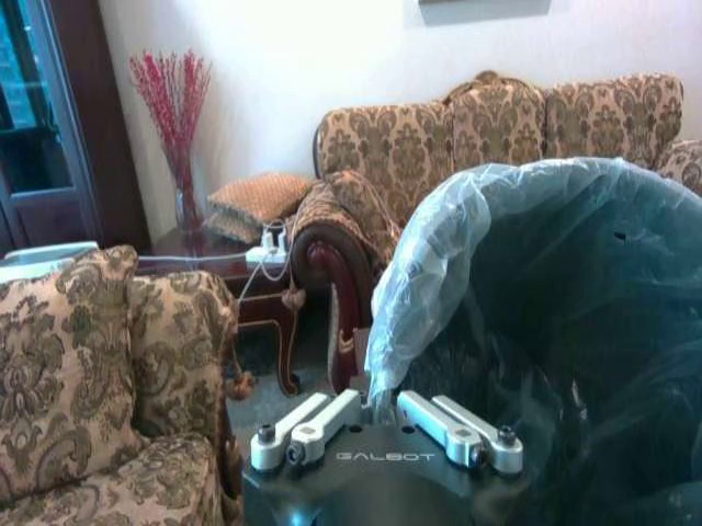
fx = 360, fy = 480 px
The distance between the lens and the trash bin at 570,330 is 0.3 metres.
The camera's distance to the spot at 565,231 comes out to 0.2 metres.
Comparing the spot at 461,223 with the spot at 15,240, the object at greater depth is the spot at 15,240.
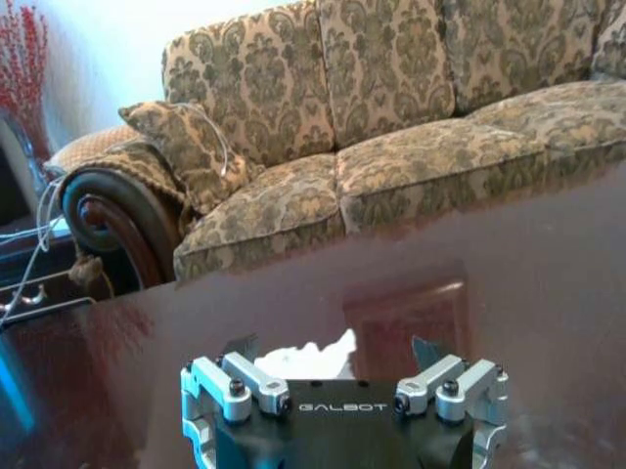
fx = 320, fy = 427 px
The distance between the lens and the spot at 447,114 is 1.4 metres.
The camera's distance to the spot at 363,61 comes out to 1.4 metres.
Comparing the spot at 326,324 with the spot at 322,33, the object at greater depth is the spot at 322,33.
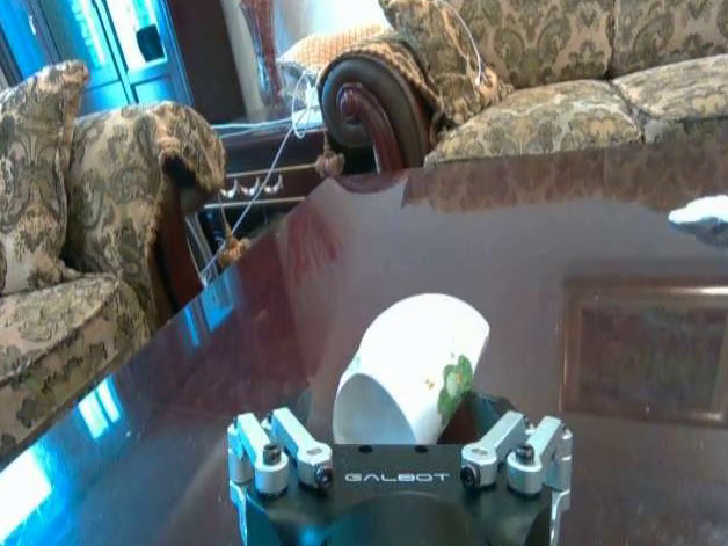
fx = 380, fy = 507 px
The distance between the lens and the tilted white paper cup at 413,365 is 0.2 metres.
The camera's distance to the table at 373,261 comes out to 0.4 metres.
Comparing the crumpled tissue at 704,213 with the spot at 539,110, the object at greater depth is the spot at 539,110.
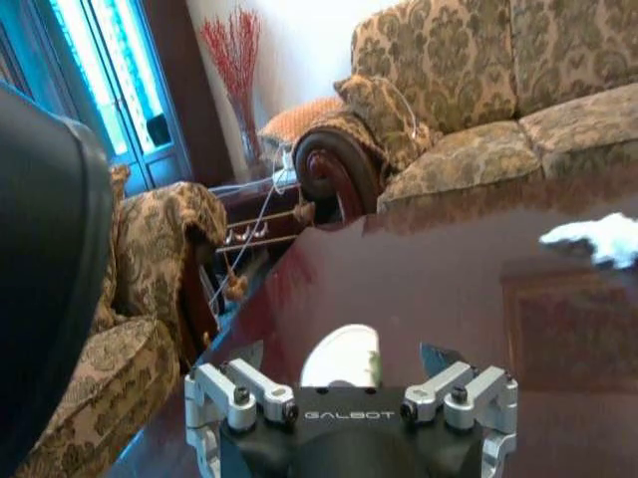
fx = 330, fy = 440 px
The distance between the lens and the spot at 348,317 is 0.5 metres.
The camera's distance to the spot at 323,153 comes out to 1.3 metres.
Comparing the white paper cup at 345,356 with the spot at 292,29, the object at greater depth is the spot at 292,29.
